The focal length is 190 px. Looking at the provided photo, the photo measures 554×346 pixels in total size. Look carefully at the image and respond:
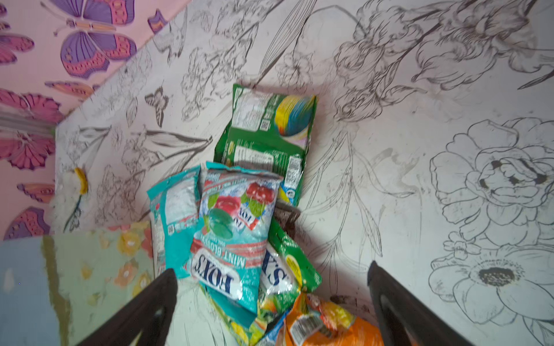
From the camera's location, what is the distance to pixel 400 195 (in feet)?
0.683

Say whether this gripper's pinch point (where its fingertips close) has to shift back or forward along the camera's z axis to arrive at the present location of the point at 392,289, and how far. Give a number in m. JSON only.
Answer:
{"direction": "back", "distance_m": 0.017}

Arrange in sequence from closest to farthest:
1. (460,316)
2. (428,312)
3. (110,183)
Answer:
(428,312) < (460,316) < (110,183)

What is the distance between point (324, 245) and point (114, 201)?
48.5cm

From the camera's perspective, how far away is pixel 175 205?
0.315m

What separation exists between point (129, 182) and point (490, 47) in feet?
1.966

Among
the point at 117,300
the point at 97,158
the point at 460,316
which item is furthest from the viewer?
the point at 97,158

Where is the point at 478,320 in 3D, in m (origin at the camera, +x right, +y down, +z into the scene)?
(0.184, 0.127, 0.174)

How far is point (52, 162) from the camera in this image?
0.678 m

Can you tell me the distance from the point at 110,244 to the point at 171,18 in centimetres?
45.4

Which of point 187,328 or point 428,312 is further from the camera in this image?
point 187,328

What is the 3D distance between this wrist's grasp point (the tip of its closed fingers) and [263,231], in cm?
12.5

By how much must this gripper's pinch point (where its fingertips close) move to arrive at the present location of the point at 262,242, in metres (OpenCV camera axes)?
(-0.009, 0.026, 0.123)

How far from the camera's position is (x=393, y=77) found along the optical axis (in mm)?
220

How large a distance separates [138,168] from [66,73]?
1.194 feet

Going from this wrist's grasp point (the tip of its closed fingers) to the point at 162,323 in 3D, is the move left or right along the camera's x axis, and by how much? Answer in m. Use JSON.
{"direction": "left", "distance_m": 0.046}

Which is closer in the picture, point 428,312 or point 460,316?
point 428,312

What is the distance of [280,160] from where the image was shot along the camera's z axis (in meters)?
0.242

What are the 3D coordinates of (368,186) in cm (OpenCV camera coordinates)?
(11.1, 2.0, 22.3)

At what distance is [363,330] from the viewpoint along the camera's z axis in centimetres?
17.9

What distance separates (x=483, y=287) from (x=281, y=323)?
19.9cm

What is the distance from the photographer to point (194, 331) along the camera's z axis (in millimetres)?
318

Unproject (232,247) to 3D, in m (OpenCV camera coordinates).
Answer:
(-0.044, 0.084, 0.222)

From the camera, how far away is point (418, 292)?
7.67 inches

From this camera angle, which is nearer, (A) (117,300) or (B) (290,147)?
(B) (290,147)

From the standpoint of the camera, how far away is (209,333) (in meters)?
0.305

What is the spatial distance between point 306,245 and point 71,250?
0.323 m
